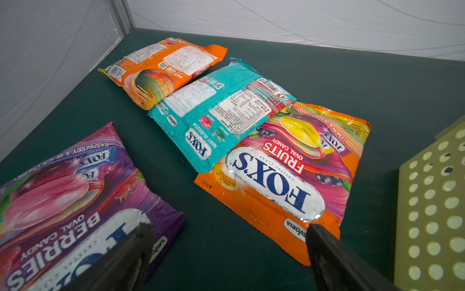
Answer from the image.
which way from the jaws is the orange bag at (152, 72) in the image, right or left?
left
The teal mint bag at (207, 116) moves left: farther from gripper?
yep
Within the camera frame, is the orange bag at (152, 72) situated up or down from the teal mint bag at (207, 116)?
up
